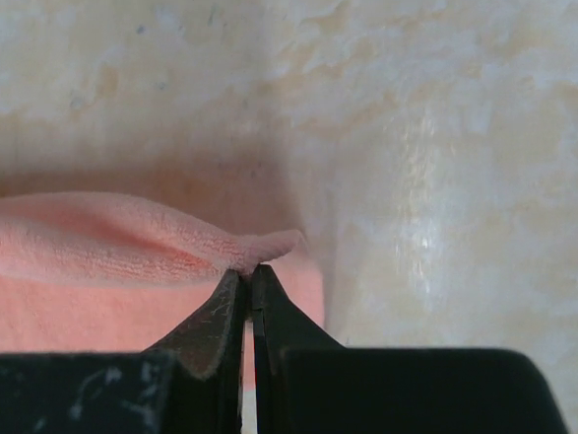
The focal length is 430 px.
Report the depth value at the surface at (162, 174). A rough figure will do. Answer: Approximately 27 centimeters.
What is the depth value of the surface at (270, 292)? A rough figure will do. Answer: About 11 centimeters from the camera.
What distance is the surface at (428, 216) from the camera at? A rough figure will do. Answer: Roughly 26 centimeters.
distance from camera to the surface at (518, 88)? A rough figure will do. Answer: The surface at (518, 88) sits about 24 centimeters away.
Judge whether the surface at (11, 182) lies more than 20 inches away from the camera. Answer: nope
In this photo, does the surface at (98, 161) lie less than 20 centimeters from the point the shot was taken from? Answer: nope
